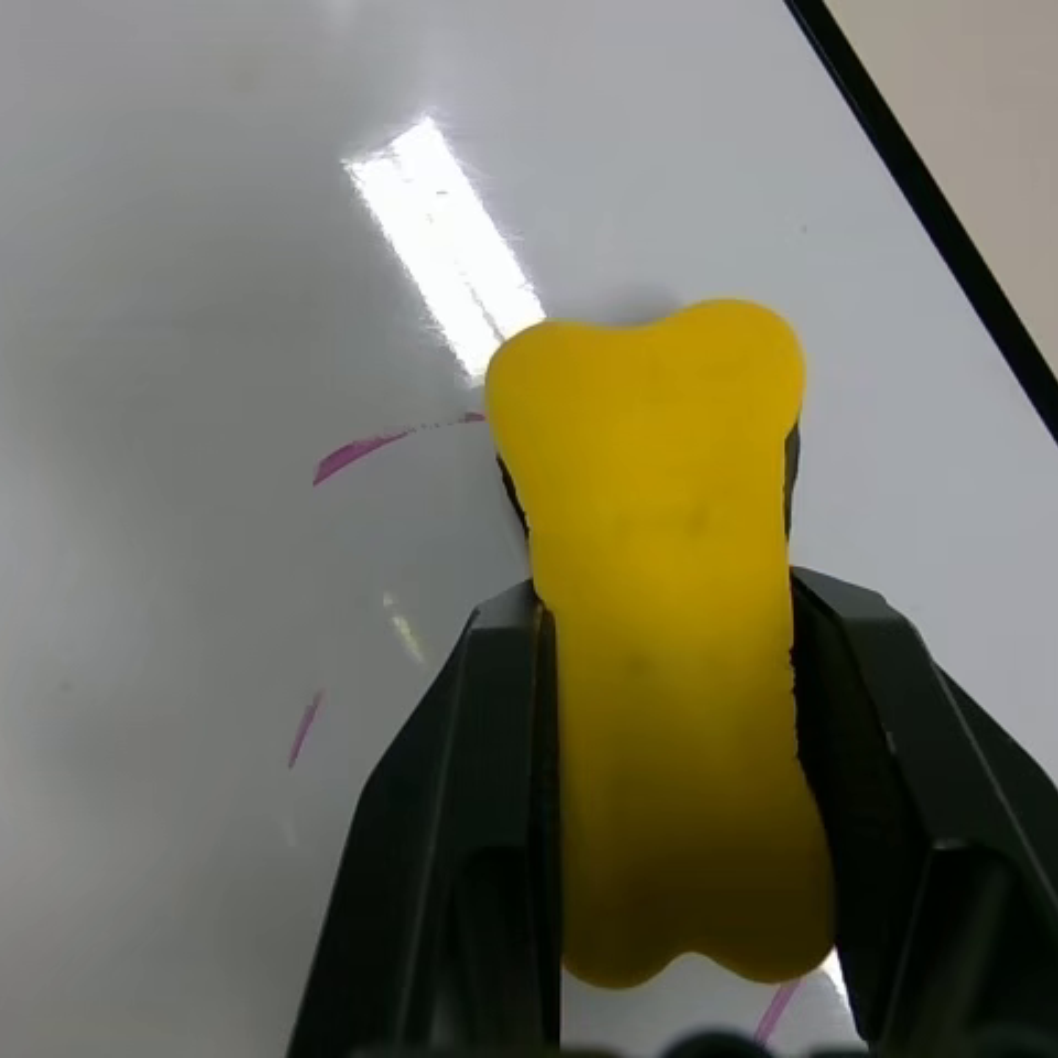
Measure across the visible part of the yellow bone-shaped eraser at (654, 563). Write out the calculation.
Physical size ~ 6.2 cm
Endpoints: (642, 324), (675, 958)
Size in pixels = sqrt((675 - 642)**2 + (958 - 324)**2) = 635 px
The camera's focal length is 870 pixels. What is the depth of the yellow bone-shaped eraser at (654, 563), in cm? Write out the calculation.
Depth = focal length * physical size / size in pixels = 870 * 6.2 / 635 = 8.5 cm
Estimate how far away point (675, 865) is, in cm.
7.8
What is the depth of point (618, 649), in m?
0.082
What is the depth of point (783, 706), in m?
0.080
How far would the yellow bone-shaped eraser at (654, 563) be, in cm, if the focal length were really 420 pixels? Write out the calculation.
Depth = focal length * physical size / size in pixels = 420 * 6.2 / 635 = 4.1 cm
